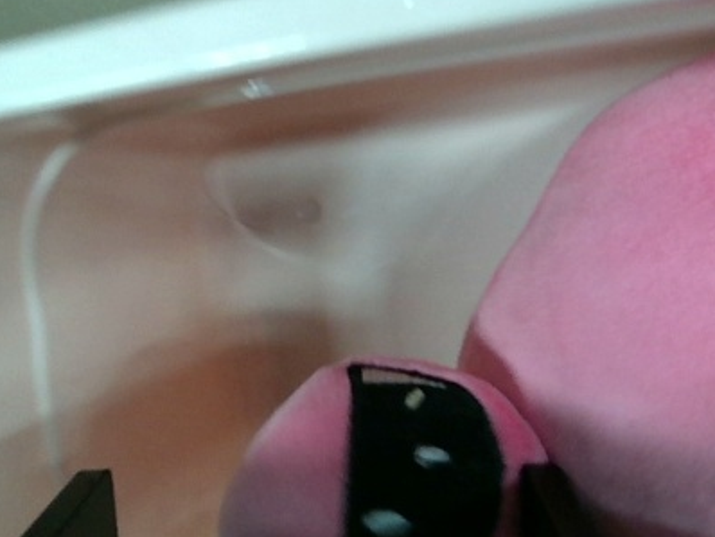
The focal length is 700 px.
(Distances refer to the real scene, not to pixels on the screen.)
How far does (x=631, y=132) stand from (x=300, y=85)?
7.9cm

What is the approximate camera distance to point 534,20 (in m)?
0.093

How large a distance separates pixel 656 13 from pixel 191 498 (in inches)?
8.94

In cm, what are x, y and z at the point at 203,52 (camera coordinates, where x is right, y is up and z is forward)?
(-2.4, 3.4, 10.7)

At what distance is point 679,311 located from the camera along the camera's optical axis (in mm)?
147

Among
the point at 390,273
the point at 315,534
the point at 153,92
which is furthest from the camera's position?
the point at 390,273

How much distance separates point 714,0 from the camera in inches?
3.49

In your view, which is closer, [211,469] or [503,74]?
[503,74]

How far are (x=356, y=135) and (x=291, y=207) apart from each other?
0.124 feet

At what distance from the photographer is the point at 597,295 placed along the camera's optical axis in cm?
15.4

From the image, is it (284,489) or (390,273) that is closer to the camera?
(284,489)

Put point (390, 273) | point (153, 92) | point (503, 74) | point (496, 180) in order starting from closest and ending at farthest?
point (153, 92) → point (503, 74) → point (496, 180) → point (390, 273)

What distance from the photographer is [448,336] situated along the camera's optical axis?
0.841 ft

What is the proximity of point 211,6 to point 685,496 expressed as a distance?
130mm

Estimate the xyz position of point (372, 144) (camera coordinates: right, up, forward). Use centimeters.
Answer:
(0.5, 4.4, 24.6)

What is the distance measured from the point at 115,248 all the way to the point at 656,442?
16.4 cm

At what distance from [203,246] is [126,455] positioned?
0.261 feet

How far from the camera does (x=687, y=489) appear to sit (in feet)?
0.467

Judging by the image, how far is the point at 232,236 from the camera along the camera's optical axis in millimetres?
268

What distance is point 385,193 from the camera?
251mm

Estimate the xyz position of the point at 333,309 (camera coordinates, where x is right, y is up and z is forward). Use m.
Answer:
(-0.009, -0.015, 0.268)

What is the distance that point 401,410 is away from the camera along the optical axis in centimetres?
14.7

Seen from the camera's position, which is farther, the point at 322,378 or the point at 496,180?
the point at 496,180
